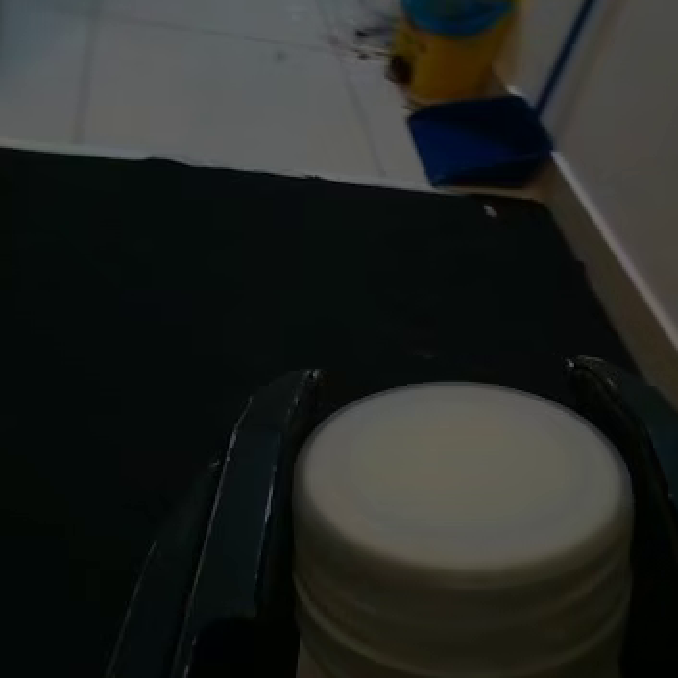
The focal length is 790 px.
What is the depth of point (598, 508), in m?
0.073
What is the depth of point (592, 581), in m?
0.069
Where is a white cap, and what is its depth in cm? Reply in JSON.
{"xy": [463, 519], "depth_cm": 7.0}
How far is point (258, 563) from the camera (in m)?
0.070
